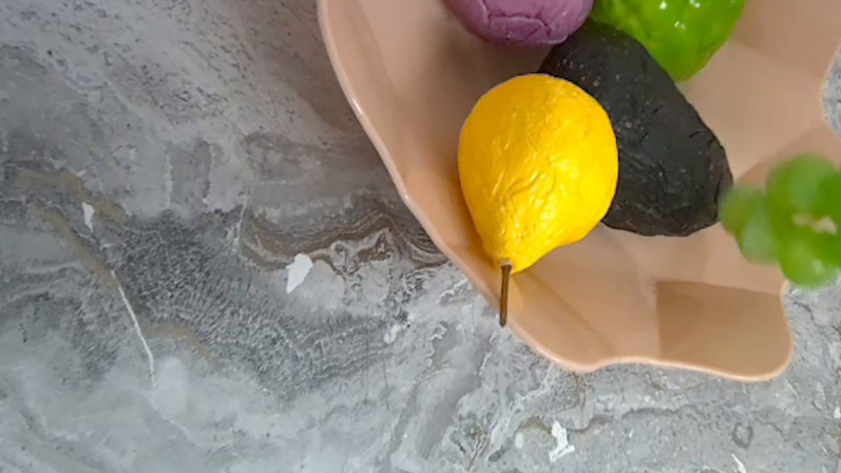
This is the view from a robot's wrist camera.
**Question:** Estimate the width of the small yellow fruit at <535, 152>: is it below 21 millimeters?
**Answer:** No.

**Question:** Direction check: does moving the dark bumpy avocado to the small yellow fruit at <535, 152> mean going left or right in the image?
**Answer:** Left.

